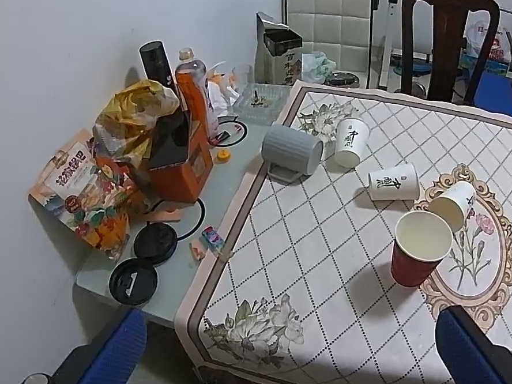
Toward the red paper cup seen at (x=422, y=236), the white paper cup seen at (x=454, y=204) needs a camera-frame move of 9.5 centimetres left, 4.5 centimetres down and 8.3 centimetres back.
Left/right direction to push the white paper cup seen at (x=454, y=204) to the grey mug: left.
The vertical direction in the picture that takes the grey mug to the red paper cup seen at (x=422, y=236) is down.
